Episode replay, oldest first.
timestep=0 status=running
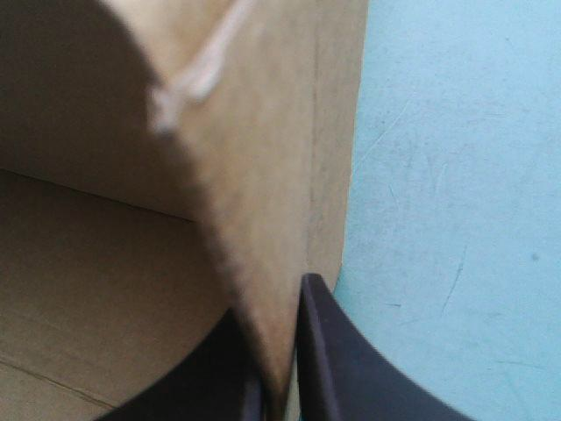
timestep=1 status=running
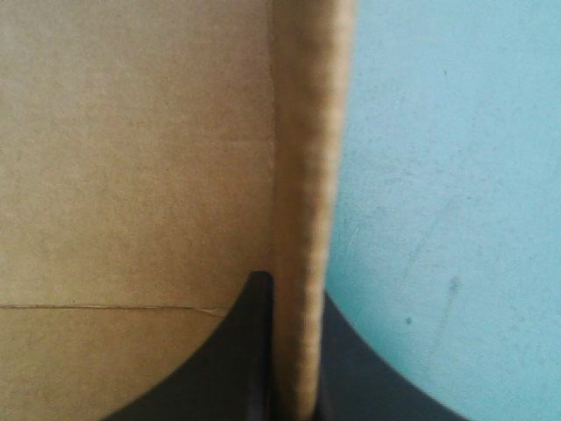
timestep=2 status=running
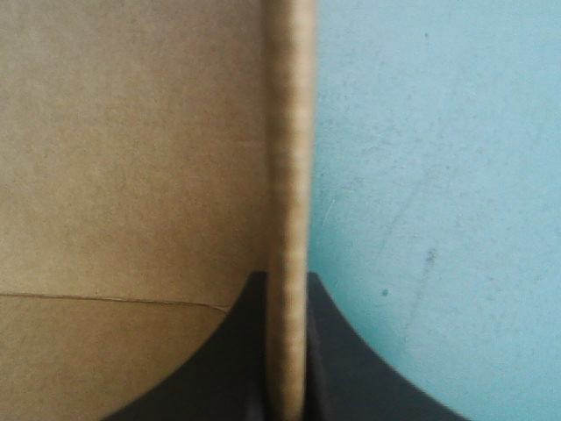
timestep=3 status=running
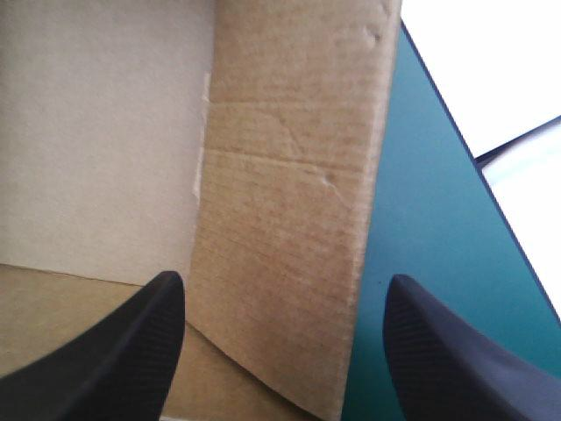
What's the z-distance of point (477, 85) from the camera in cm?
about 23.4 cm
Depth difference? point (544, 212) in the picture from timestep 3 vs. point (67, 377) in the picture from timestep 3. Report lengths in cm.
about 16.4 cm
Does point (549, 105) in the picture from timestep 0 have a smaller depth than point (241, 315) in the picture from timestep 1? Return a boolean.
false
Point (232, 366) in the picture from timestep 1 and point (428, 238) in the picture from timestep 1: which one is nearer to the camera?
point (232, 366) in the picture from timestep 1
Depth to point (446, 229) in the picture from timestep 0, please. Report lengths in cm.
about 22.5 cm
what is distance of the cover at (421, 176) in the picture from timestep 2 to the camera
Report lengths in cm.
about 28.4 cm
